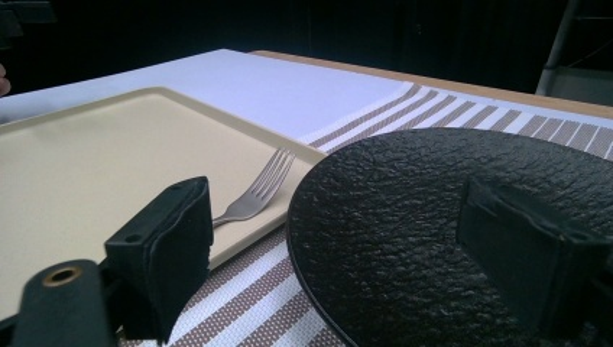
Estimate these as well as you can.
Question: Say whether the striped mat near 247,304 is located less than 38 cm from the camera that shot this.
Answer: Yes

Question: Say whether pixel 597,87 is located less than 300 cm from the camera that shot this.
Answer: Yes

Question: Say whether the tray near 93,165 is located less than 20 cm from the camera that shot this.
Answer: No

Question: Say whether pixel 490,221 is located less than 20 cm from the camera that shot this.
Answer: Yes

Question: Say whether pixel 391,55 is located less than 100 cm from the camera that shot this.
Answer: No

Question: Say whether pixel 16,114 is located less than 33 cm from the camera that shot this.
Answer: No

